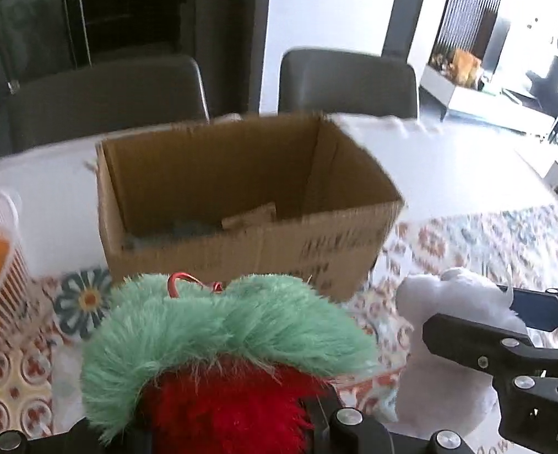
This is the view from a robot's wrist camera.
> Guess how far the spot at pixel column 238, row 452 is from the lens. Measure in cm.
I'd estimate 6.2cm.
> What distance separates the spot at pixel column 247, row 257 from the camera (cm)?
Depth: 23.4cm.
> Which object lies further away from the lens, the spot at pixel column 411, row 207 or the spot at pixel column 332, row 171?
The spot at pixel column 411, row 207 is the farther one.
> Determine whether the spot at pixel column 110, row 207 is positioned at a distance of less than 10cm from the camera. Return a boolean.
false
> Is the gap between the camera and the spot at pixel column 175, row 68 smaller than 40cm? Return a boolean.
false
